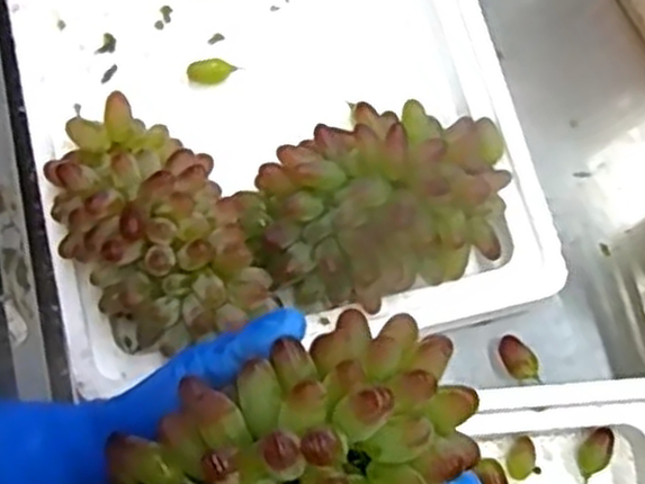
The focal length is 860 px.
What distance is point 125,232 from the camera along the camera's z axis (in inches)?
17.87

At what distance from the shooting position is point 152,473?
11.99 inches

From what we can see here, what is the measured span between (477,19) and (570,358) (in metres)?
0.23

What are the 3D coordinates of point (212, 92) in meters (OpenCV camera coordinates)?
(-0.074, -0.100, 0.576)

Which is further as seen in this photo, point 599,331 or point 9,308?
point 599,331

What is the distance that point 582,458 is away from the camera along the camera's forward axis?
1.686ft

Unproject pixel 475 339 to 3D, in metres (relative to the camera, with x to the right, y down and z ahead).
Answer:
(0.098, 0.062, 0.554)

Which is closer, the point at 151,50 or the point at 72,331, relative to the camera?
the point at 72,331

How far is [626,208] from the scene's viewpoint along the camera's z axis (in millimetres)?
588

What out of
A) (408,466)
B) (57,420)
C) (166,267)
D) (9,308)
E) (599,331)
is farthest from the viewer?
(599,331)

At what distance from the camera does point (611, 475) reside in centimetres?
52.0

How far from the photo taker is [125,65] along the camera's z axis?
577 mm

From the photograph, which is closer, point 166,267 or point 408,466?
point 408,466

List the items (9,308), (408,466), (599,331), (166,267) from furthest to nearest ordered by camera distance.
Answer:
1. (599,331)
2. (9,308)
3. (166,267)
4. (408,466)

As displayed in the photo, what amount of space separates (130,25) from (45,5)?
0.183ft

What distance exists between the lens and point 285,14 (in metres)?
0.59

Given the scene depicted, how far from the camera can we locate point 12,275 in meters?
0.52

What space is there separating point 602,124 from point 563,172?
0.05 metres

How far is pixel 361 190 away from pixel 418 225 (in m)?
0.04

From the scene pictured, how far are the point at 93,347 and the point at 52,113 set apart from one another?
151mm

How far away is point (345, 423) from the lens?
28.7cm

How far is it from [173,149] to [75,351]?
129 millimetres

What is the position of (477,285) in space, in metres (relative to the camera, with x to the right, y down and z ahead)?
(0.093, 0.026, 0.519)
